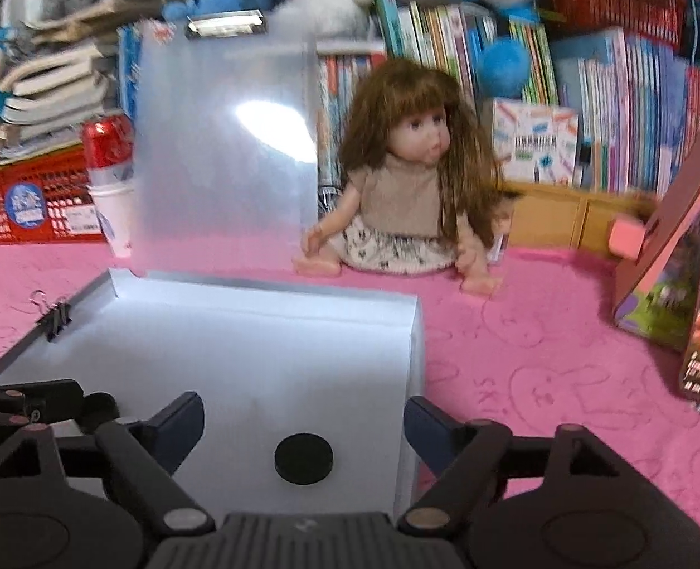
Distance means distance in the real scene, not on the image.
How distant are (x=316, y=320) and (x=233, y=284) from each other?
0.081 meters

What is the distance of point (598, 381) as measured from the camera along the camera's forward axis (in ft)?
0.964

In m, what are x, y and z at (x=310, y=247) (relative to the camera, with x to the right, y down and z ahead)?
(-0.042, -0.040, 0.446)

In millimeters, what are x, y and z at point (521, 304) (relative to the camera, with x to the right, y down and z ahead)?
(175, 19, 397)

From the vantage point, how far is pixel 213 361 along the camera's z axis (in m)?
0.298

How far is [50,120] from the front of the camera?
43.3 centimetres

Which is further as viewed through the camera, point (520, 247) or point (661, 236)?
point (520, 247)

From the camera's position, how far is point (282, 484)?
21.0 cm

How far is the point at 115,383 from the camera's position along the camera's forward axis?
26.8 cm

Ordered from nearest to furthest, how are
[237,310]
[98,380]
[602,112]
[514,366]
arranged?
[98,380] < [514,366] < [237,310] < [602,112]

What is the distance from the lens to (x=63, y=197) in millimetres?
497

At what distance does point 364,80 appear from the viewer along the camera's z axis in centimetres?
39.1

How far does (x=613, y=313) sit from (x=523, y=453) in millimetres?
357

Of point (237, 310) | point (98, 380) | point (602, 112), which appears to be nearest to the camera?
point (98, 380)

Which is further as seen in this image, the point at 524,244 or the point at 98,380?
the point at 524,244

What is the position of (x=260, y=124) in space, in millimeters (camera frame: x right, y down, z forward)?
(-101, -189, 455)

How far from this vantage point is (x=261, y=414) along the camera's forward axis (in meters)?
0.255

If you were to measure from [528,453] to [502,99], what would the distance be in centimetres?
47.9

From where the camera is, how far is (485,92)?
1.499 feet

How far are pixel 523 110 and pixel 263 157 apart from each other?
321mm

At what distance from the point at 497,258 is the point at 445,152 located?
0.145 m

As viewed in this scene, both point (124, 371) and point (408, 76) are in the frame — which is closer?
point (124, 371)

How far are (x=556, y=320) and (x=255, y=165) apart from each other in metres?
0.366
